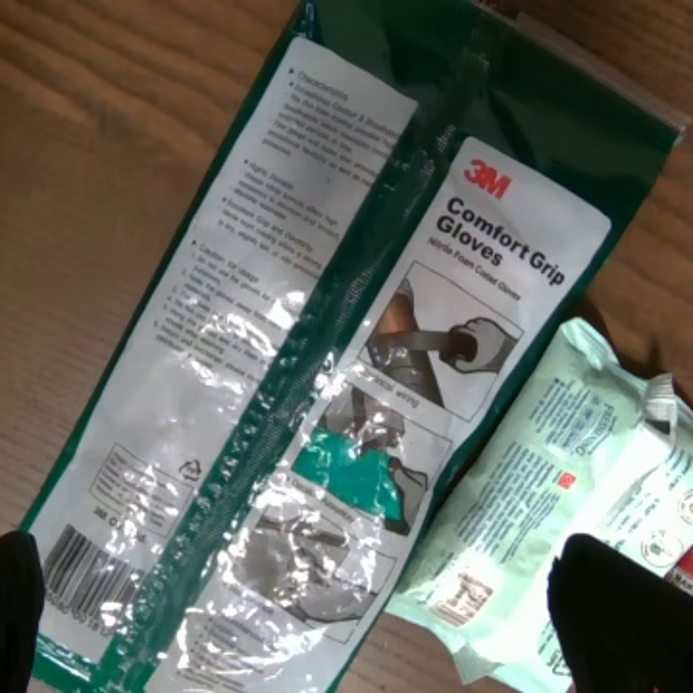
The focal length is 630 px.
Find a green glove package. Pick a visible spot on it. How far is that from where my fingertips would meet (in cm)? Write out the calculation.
Where the fingertips would meet: pixel (285, 568), depth ≈ 9.5 cm
Green glove package: pixel (430, 179), depth ≈ 21.1 cm
Forward = object depth − fingertip depth = 21.1 − 9.5 = 11.6 cm
Right of the fingertips ≈ 4.8 cm
Down from the fingertips ≈ -9.0 cm
Distance = √(forward² + right² + down²) = √(11.6² + 4.8² + (-9.0)²) = 15.4 cm
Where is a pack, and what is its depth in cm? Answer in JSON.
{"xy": [601, 464], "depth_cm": 21.2}
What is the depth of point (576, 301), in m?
0.229
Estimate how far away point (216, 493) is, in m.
0.229
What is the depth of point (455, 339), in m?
0.216
